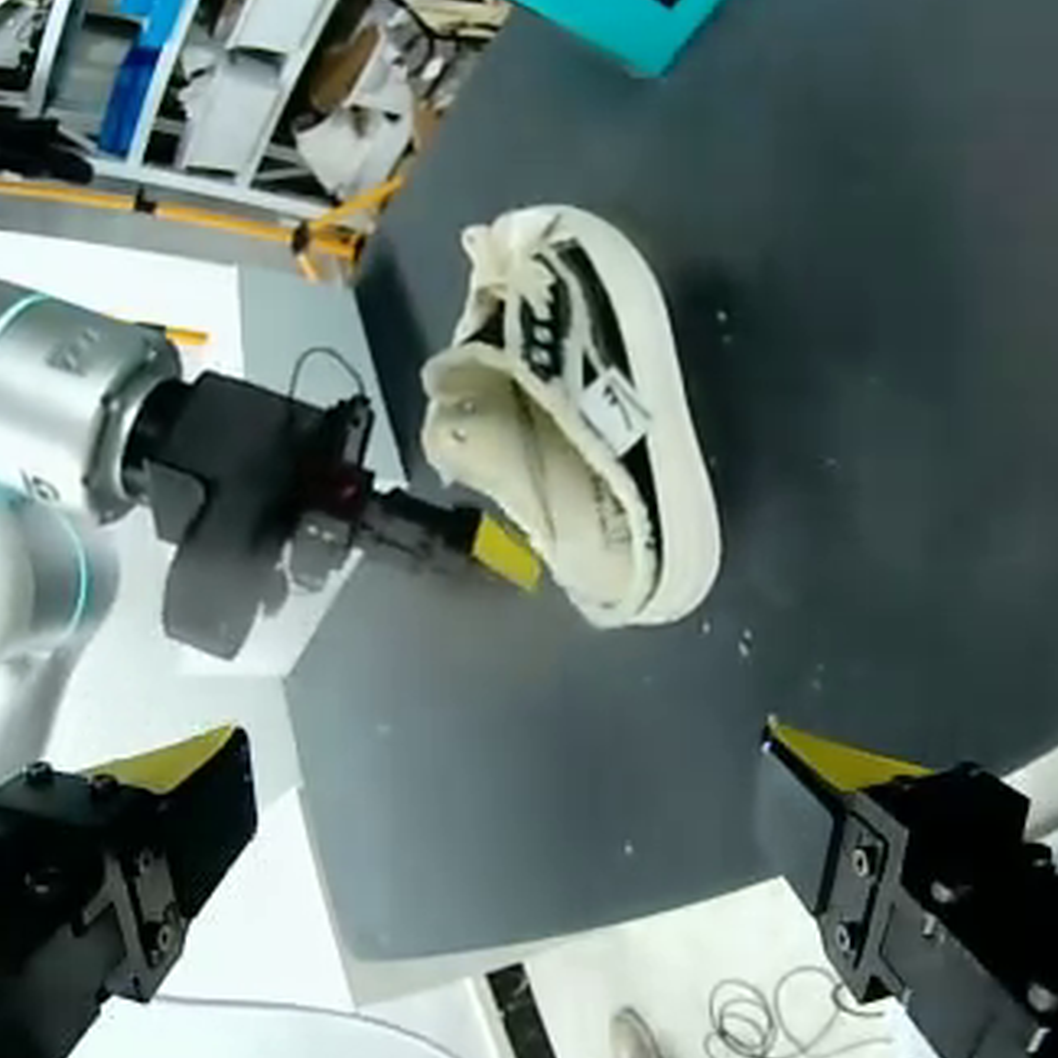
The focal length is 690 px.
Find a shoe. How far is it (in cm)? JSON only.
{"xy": [558, 418], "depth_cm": 30.2}
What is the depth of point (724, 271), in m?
0.332
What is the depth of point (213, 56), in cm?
173.9
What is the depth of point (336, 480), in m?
0.284
